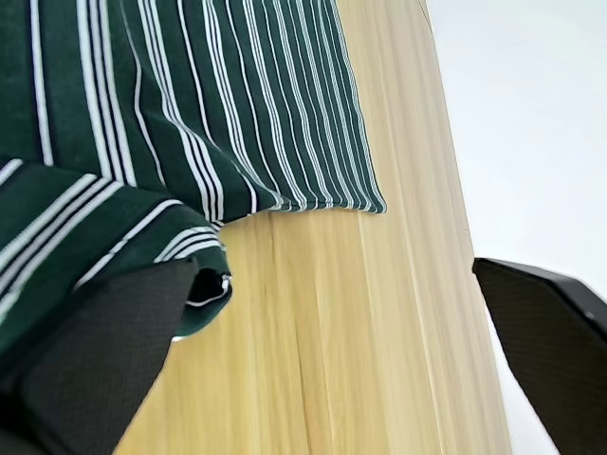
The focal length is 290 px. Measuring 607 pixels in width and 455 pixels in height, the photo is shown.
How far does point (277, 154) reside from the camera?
215mm

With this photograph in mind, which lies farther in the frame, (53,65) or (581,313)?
(53,65)

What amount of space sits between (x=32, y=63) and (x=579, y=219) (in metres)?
0.74

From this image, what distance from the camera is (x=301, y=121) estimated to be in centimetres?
25.1

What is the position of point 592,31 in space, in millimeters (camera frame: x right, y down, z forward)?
(544, -411, 530)

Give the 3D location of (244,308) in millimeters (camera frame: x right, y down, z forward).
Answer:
(-39, 38, 166)

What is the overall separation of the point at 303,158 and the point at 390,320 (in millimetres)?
208

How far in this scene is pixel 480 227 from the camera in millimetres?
629

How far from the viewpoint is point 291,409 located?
0.18 m

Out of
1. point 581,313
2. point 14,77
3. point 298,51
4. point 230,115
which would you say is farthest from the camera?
point 298,51

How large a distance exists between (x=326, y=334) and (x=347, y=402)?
6.0 centimetres

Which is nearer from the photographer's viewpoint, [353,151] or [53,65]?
[53,65]

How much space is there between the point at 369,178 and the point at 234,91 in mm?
199

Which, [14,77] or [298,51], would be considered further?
[298,51]

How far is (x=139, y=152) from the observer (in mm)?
121

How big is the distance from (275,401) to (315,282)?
89 millimetres

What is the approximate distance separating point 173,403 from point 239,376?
0.04m

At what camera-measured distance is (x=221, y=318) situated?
152mm

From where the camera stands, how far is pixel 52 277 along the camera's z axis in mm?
88

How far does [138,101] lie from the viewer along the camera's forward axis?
0.13 m

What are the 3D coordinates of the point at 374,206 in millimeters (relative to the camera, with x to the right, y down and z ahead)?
(77, -45, 350)

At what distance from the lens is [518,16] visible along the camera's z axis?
24.10 inches

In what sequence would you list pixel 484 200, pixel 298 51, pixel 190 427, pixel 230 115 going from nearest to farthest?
pixel 190 427
pixel 230 115
pixel 298 51
pixel 484 200
